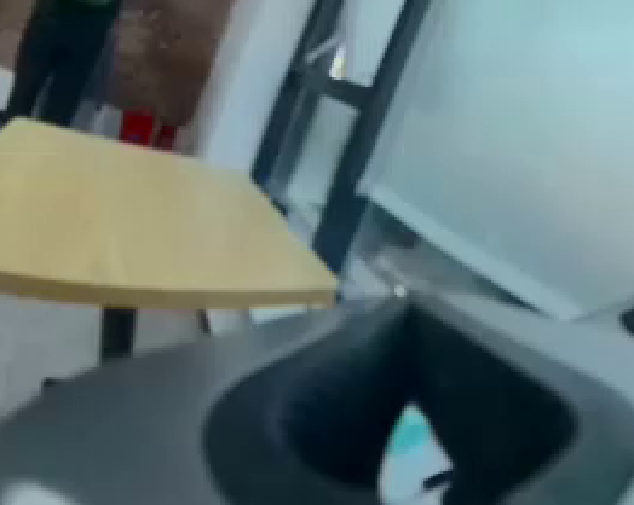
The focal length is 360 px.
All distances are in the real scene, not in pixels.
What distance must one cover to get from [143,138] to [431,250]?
181.2 centimetres

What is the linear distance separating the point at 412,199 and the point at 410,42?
1.778ft

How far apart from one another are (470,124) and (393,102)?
1.047 ft

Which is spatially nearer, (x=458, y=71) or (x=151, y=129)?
(x=458, y=71)

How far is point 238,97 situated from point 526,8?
1.570 meters

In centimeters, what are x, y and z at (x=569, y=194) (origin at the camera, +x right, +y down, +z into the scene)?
(55.7, -9.6, 69.1)

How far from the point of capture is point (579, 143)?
658 mm

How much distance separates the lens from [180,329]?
1.567m

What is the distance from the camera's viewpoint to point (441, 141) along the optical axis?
104.1 cm

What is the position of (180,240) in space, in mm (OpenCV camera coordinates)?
(-230, -13, 639)

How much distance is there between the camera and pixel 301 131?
6.869 ft

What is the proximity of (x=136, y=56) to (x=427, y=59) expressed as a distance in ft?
8.072

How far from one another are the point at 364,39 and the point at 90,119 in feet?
7.279

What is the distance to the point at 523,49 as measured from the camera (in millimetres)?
759

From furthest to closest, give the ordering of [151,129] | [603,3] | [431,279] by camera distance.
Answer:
[151,129] → [431,279] → [603,3]

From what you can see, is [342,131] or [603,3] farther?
[342,131]

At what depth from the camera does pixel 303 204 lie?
2.062 m

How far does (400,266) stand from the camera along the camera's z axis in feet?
4.364

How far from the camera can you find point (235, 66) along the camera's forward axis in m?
1.871

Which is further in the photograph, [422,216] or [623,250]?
[422,216]

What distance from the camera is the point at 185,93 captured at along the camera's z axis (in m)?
2.815

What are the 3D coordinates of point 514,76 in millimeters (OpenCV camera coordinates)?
(524, -451, 796)

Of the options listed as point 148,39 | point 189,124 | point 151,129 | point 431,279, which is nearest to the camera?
point 431,279
